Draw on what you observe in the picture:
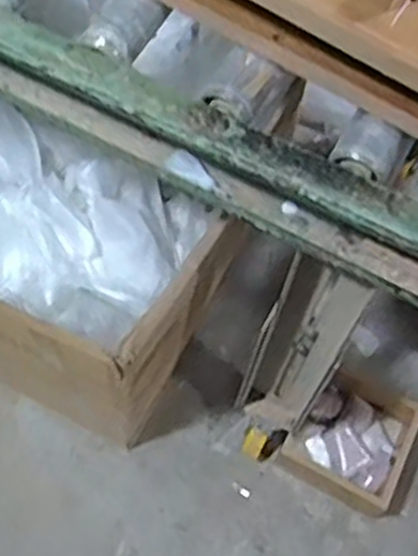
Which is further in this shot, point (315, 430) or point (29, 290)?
point (315, 430)

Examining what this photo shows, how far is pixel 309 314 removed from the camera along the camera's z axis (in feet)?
3.551

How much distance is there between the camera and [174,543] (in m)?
1.328

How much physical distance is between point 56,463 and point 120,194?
49.0 centimetres

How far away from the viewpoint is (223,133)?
783 millimetres

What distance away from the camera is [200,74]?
140.5 cm

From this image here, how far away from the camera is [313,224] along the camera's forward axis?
0.858m

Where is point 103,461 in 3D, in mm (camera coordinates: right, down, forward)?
(-179, 306, 1377)

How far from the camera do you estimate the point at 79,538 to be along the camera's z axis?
1327mm

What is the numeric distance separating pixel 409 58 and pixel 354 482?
81.8cm

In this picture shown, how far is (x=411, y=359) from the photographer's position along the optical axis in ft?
4.904

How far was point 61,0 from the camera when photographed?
1.374 m

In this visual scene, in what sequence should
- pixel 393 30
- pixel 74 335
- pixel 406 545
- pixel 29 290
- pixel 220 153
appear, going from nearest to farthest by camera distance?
pixel 393 30 → pixel 220 153 → pixel 74 335 → pixel 29 290 → pixel 406 545

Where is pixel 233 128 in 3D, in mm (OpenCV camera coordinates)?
(24, -150, 787)

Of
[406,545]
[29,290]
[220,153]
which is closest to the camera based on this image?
[220,153]

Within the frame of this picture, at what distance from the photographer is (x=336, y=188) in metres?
0.771

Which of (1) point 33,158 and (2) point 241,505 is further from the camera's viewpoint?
(2) point 241,505

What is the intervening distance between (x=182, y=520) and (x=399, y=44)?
0.908 m

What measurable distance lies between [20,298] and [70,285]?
0.228 feet

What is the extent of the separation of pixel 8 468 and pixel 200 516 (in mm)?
331

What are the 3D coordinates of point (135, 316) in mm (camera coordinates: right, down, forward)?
(-102, 52, 1114)

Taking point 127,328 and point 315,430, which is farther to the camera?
point 315,430

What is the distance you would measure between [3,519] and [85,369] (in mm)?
419
